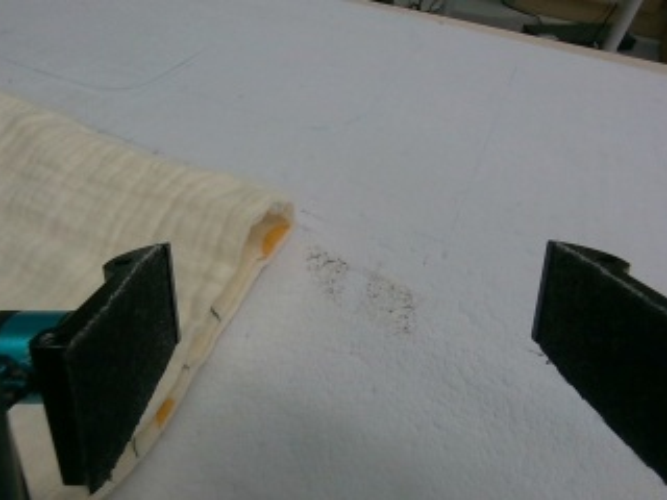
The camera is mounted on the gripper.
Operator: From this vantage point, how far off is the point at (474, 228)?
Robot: 21.1 cm.
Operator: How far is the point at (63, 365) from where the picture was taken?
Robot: 5.9 cm.
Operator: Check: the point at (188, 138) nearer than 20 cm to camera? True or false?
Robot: False.
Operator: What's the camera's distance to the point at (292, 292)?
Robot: 17.7 cm.
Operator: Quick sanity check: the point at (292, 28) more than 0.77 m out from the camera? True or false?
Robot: False.
